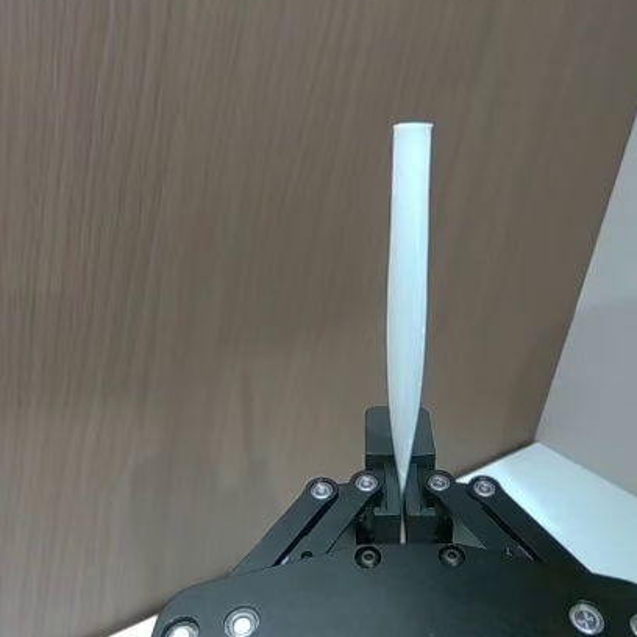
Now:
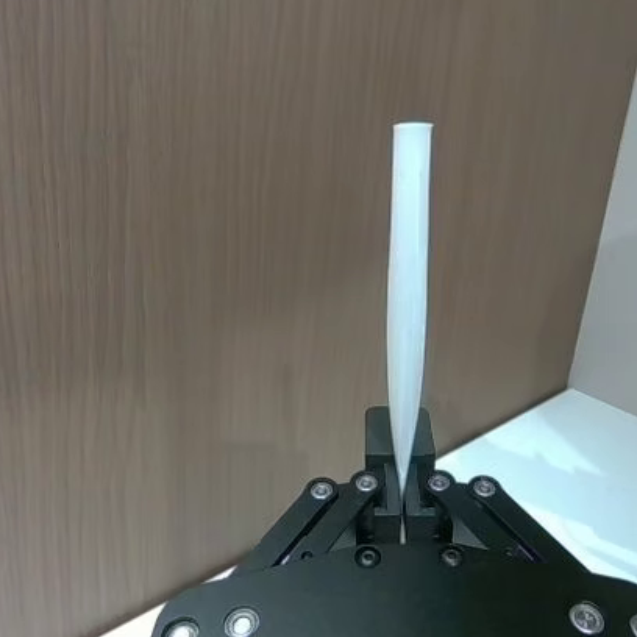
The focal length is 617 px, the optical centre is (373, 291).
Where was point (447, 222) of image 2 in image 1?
[442, 275]
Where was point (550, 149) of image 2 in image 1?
[541, 214]
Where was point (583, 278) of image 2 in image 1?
[559, 338]
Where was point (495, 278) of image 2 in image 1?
[479, 331]
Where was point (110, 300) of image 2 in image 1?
[126, 323]
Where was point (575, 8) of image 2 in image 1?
[577, 88]
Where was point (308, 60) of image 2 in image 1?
[336, 115]
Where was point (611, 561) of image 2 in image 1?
hidden
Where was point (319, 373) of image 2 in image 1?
[308, 409]
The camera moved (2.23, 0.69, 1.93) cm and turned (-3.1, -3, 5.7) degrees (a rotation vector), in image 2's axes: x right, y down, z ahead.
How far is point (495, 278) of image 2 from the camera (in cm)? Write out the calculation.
Same point in image 1: (479, 331)
Lens distortion: small
With the camera's turn undone = (479, 331) rotated by (3.1, 3, -5.7) degrees = (514, 285)
Shift in x = 514 - 495 = 19 px
Pixels from centre = 514 - 373 = 141 px
Depth = (focal length × move right - pixels from centre × move ahead) / shift = (617 × 2.23 - 141 × 1.93) / 19 = (1375.91 - 272.13) / 19 = 1103.78 / 19 = 58.1 cm
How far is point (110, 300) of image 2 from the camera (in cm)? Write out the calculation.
Same point in image 1: (126, 323)
Lens distortion: small
With the camera's turn undone = (126, 323) rotated by (3.1, 3, -5.7) degrees = (166, 312)
Shift in x = 166 - 110 = 56 px
Pixels from centre = 166 - 373 = -207 px
Depth = (focal length × move right - pixels from centre × move ahead) / shift = (617 × 2.23 - (-207) × 1.93) / 56 = (1375.91 - (-399.51)) / 56 = 1775.42 / 56 = 31.7 cm
